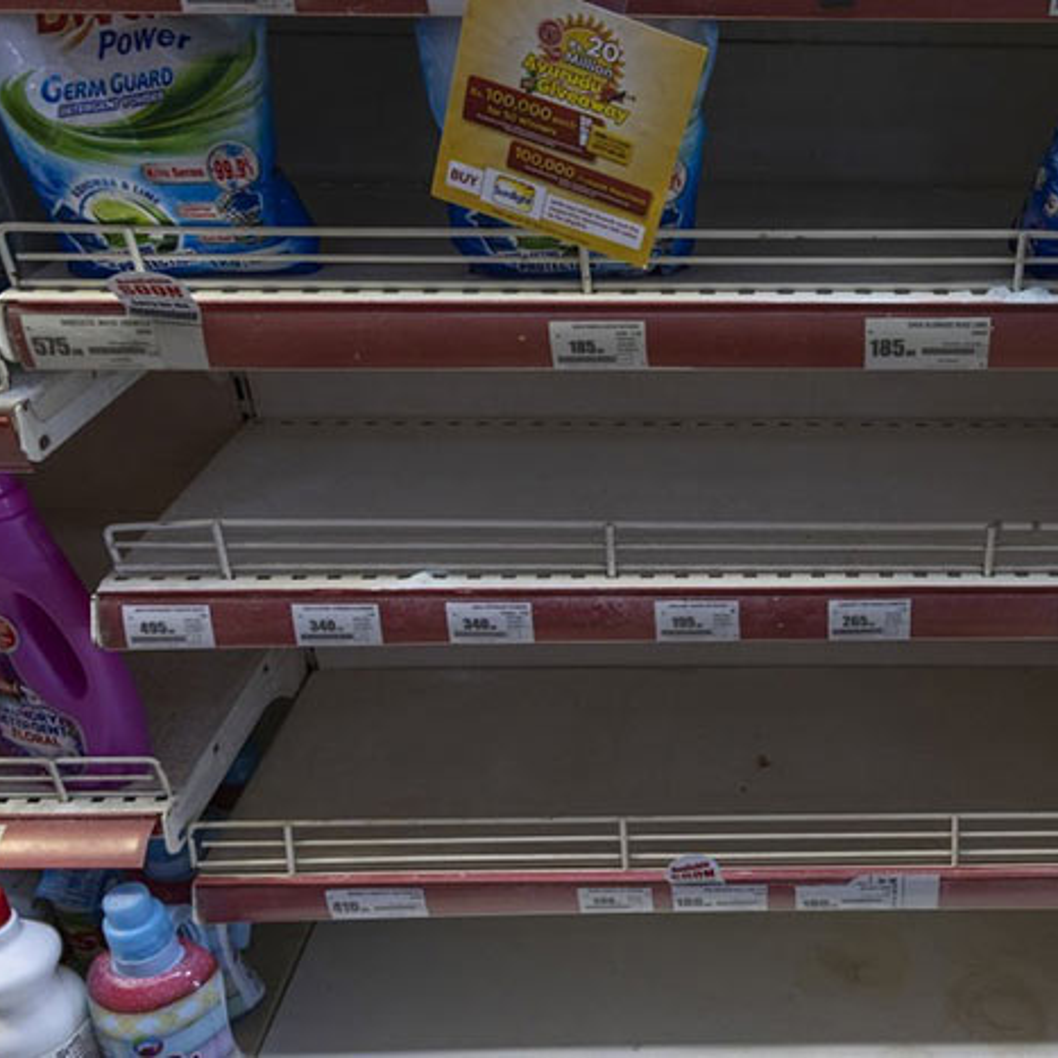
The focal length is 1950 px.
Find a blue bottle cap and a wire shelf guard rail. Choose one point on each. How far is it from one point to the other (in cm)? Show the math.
Blue bottle cap: pixel (139, 932), depth ≈ 143.4 cm
Wire shelf guard rail: pixel (732, 268), depth ≈ 132.7 cm
Difference in the image plane ≈ 64.4 cm
Depth difference = 143.4 - 132.7 = 10.7 cm
Total distance = √(difference in the image plane² + depth difference²) = √(64.4² + 10.7²) = 65.3 cm
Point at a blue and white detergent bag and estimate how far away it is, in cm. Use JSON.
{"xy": [547, 245], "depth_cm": 127.0}
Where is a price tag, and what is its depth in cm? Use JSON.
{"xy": [875, 893], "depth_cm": 150.4}
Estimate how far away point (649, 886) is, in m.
1.502
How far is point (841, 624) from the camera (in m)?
1.369
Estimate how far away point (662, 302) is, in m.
1.251
